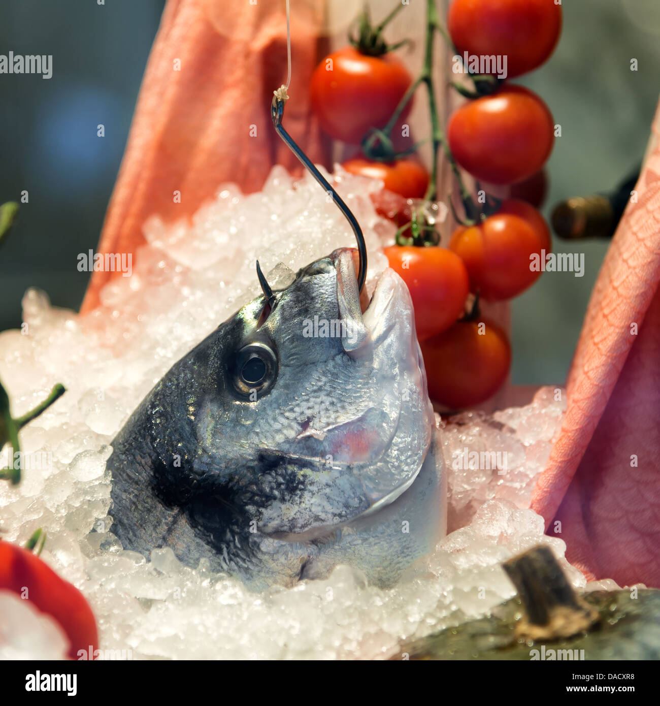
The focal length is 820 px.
Operator: Could a parallel gripper set to 2 cm close around the cherry tomato at (502,135)?
Robot: No
Operator: Between the metal fishing hook at (323,182) and the cherry tomato at (502,135), which is at greater depth?
Robot: The cherry tomato
